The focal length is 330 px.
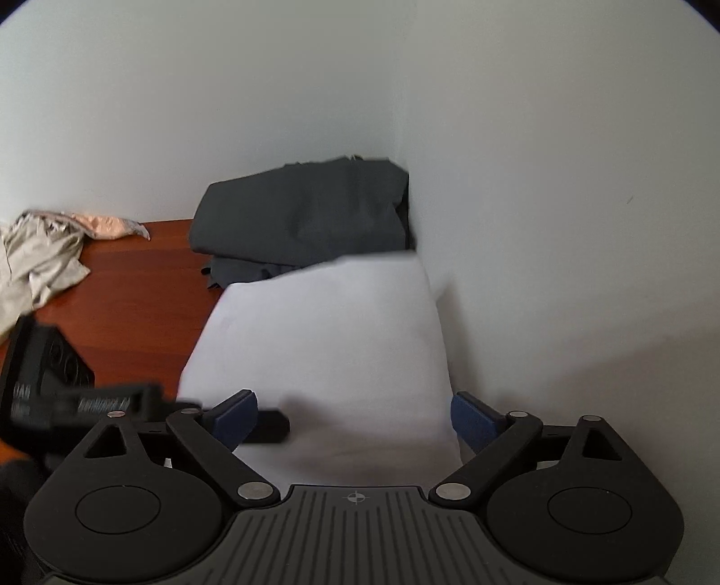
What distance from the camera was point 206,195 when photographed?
18.66 inches

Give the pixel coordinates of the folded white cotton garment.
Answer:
[324,351]

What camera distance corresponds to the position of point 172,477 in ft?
0.181

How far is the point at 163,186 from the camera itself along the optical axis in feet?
1.935

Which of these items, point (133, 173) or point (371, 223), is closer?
point (371, 223)

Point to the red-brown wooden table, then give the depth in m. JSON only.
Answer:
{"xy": [149, 288], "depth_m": 0.507}

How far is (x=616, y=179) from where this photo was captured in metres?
0.122

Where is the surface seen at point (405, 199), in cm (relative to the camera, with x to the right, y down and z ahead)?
(7.3, -17.7, 49.4)

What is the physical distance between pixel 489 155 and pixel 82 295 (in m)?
0.685

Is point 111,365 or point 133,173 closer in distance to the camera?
point 111,365

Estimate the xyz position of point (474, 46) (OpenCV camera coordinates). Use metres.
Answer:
(0.114, -0.261, 0.236)

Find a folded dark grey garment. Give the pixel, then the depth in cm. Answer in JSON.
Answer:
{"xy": [306, 216], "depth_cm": 44.7}

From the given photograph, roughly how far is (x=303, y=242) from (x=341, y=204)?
84 millimetres

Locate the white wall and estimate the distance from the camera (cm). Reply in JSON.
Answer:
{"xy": [540, 225], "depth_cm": 19.1}

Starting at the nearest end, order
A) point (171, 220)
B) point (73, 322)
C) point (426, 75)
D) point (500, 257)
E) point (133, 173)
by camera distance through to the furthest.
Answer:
point (500, 257)
point (426, 75)
point (73, 322)
point (133, 173)
point (171, 220)

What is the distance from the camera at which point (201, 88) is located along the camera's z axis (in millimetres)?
455

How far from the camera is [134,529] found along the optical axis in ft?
0.127

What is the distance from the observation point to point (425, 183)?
413 mm

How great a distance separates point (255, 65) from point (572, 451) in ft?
2.098

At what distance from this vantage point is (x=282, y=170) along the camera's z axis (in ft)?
1.639

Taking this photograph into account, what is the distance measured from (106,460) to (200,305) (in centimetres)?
48.4
